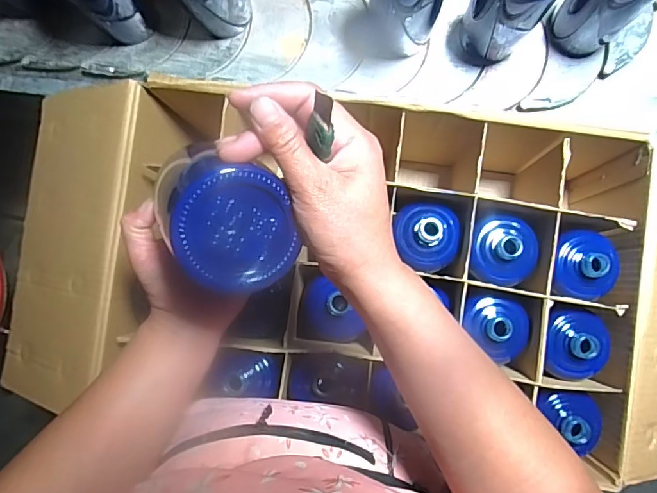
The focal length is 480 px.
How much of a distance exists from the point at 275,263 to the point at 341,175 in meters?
0.066

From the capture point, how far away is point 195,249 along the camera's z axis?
0.890 ft

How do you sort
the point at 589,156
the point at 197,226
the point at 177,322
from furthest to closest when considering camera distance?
1. the point at 589,156
2. the point at 177,322
3. the point at 197,226

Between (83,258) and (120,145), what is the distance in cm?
12.5

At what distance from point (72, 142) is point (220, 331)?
12.44 inches

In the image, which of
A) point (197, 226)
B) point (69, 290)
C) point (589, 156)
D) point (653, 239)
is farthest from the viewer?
point (589, 156)

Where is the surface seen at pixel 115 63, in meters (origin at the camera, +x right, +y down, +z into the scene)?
(-0.263, -0.228, 0.623)

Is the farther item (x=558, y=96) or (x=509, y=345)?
(x=558, y=96)

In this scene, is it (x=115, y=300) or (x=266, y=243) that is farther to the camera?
(x=115, y=300)

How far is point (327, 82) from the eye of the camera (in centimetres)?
60.8

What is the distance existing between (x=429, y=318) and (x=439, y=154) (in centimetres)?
42.8

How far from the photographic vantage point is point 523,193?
2.136ft

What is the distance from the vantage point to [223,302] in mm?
402

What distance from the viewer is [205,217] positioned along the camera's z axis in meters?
0.270

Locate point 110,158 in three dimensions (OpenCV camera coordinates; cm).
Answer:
(-22.4, -9.1, 51.9)

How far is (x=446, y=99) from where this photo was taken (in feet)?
1.954

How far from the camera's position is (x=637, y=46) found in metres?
0.573

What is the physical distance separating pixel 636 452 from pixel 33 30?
2.824ft

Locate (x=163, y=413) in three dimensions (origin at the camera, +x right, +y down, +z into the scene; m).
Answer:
(-0.122, 0.125, 0.367)

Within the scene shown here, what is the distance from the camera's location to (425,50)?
605mm

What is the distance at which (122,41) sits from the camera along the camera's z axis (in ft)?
2.052

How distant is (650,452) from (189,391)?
1.547 feet
